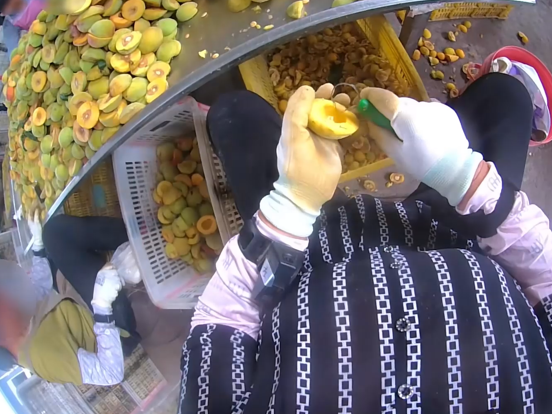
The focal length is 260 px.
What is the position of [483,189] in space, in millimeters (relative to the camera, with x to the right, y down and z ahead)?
(190, -20, 176)

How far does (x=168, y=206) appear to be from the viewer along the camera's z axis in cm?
77.5

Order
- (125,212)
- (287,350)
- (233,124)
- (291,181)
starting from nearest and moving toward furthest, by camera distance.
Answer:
(287,350)
(291,181)
(233,124)
(125,212)

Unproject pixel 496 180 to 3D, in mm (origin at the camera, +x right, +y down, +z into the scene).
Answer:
(208, -30, 173)

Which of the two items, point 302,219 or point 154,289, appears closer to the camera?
point 302,219

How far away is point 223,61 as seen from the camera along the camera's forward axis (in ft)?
1.18

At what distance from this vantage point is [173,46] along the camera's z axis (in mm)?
426

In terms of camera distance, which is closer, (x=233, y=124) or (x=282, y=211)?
(x=282, y=211)

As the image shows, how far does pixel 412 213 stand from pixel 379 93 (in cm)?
17.9

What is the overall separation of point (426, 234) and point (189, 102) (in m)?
0.56

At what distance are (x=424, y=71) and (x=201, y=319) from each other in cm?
87.6

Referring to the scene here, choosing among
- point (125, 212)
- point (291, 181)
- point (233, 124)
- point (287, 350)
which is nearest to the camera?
point (287, 350)

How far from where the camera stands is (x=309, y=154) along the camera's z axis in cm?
23.8

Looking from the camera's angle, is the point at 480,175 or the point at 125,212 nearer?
the point at 480,175

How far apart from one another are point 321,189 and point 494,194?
0.578 feet

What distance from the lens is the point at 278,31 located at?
0.32 m

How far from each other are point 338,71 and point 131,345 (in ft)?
3.62

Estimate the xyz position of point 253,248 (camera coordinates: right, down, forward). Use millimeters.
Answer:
(-24, 42, 263)

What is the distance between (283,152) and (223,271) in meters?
0.15

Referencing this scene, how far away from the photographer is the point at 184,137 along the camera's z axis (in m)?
0.77

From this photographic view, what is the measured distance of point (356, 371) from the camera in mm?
149

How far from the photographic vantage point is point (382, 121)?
0.23 metres

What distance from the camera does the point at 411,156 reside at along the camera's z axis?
0.21 m
